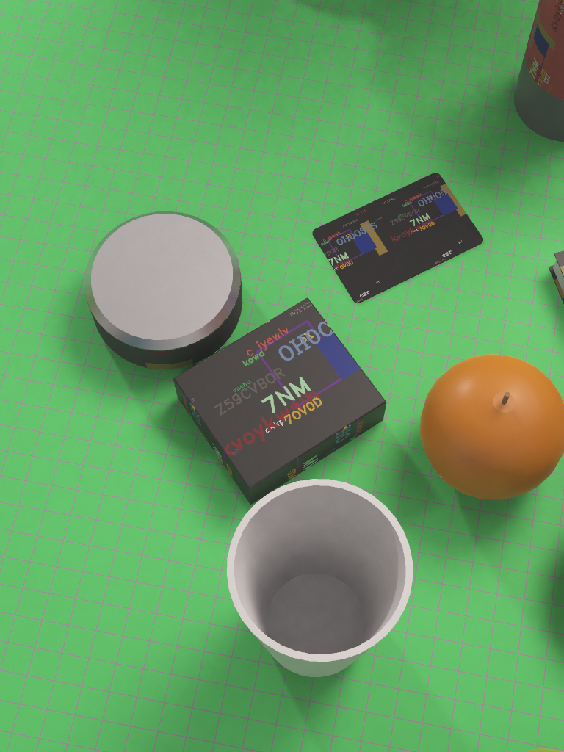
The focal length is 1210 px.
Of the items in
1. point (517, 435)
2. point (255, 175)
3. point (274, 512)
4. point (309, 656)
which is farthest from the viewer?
point (255, 175)

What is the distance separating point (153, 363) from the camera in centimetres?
65.9

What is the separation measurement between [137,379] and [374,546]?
0.609ft

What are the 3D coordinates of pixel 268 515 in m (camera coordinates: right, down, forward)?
(-0.006, 0.061, 0.533)

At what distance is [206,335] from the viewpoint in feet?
2.116

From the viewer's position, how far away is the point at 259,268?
69.6 cm

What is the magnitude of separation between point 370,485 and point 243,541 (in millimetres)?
138

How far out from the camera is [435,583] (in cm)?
62.4

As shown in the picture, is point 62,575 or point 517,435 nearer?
point 517,435

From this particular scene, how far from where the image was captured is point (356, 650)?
49.7 centimetres

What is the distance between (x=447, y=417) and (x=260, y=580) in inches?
4.78

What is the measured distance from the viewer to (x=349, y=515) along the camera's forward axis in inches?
21.49

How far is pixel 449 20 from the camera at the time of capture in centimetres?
76.3

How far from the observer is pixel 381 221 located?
0.706 m

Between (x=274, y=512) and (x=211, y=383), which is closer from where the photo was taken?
(x=274, y=512)

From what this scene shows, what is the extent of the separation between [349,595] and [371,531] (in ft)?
0.277

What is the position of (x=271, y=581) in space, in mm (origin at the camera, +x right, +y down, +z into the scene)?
(-5, 102, 600)
